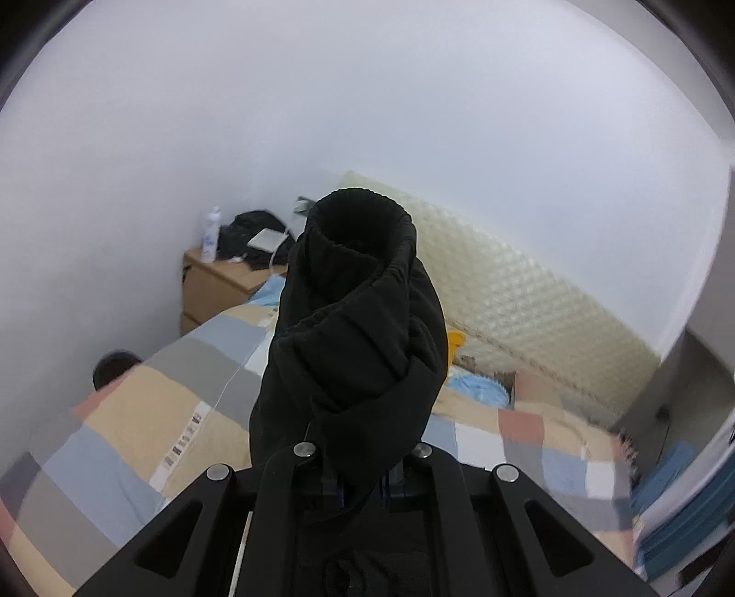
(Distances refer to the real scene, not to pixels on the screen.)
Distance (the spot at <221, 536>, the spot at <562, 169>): 1.272 meters
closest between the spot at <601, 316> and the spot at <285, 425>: the spot at <285, 425>
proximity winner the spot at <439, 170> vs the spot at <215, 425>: the spot at <215, 425>
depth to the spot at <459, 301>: 1.048 meters
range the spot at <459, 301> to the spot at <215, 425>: 0.916 meters
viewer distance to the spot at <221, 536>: 0.046 meters
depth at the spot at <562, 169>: 0.784 meters
